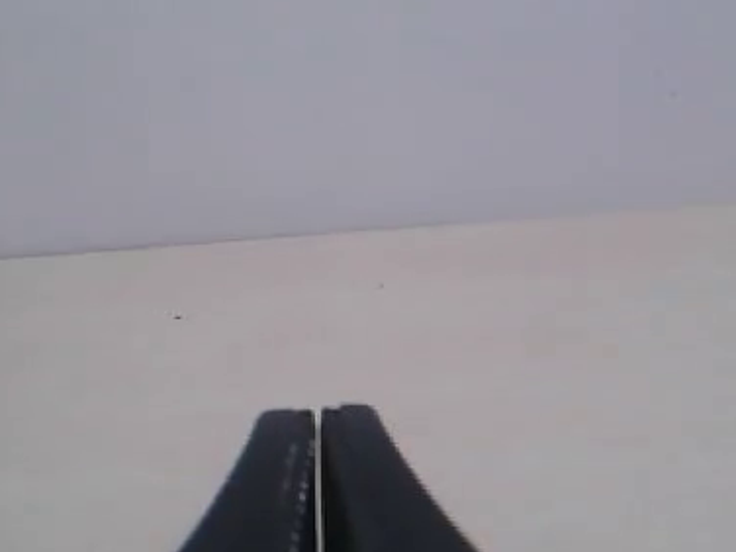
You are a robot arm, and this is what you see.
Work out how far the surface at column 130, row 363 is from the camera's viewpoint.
0.519 m
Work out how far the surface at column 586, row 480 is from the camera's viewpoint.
0.437 m
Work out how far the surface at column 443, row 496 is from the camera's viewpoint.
0.437 m
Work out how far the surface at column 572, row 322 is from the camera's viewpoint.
0.504 m
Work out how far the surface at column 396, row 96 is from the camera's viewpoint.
0.509 m
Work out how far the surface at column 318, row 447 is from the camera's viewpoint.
0.106 m
